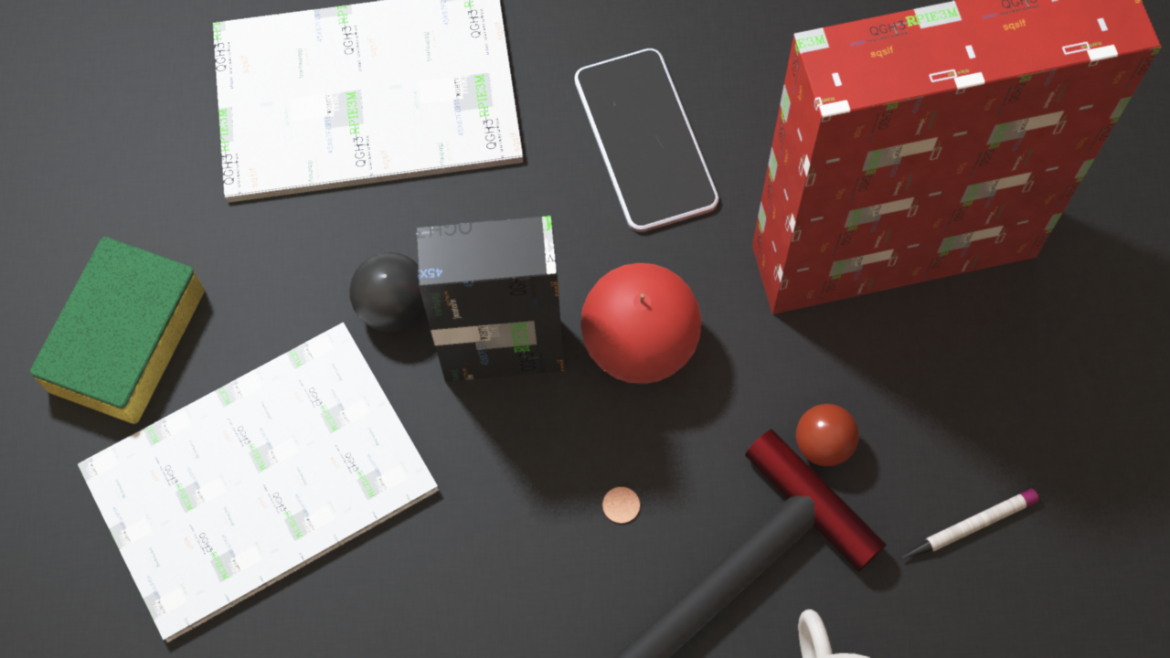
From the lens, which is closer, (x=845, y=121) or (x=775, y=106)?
(x=845, y=121)

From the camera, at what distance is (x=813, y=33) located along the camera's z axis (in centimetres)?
90.9

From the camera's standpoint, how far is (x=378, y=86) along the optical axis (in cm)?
122.0

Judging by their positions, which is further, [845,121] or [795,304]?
[795,304]

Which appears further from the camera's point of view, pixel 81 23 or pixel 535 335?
pixel 81 23

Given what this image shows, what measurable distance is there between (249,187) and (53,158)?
0.158 m

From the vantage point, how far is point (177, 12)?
4.131 ft

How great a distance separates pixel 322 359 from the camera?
3.722 feet

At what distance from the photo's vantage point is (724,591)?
1.055 m

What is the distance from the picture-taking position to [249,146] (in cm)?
120.1

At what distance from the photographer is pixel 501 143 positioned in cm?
119.9

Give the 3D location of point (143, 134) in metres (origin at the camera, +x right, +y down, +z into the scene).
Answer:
(-0.337, -0.149, 1.218)

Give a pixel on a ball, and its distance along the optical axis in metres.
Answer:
(387, 292), 1.106 metres

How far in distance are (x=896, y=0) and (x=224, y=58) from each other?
1.729 ft

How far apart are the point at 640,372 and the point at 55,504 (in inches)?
16.44

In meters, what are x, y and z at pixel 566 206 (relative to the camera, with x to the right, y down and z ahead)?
(-0.014, -0.092, 1.190)

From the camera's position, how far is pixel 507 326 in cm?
105.3

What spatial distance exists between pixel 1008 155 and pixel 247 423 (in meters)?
0.545
